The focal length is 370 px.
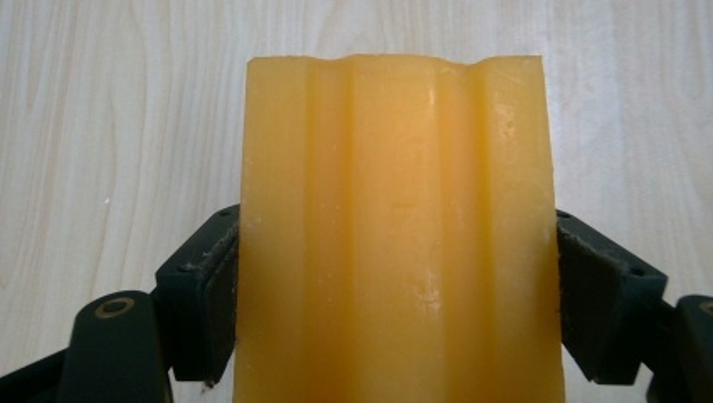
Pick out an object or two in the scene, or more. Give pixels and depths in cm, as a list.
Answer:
- yellow ridged block [396,227]: 7.4 cm

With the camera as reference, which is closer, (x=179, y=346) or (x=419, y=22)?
(x=179, y=346)

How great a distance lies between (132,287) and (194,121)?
0.092 meters

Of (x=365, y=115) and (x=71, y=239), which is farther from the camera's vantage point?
(x=71, y=239)

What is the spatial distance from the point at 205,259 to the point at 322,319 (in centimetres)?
2.6

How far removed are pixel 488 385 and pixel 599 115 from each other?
0.530ft

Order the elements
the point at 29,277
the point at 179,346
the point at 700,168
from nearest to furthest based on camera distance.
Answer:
the point at 179,346 < the point at 700,168 < the point at 29,277

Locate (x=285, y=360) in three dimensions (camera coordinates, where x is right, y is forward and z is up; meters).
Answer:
(-0.015, 0.074, -0.032)

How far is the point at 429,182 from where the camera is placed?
0.248 ft

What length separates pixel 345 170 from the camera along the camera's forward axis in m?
0.077

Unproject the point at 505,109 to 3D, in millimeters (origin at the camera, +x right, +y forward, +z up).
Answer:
(32, 78, 20)

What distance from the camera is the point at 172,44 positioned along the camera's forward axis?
204 mm

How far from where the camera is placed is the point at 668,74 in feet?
0.584

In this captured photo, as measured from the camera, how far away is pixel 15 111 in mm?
206

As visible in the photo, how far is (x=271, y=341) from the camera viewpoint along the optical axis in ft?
0.245

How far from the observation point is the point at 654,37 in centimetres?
18.1

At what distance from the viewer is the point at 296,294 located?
0.247ft

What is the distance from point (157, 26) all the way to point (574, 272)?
236mm
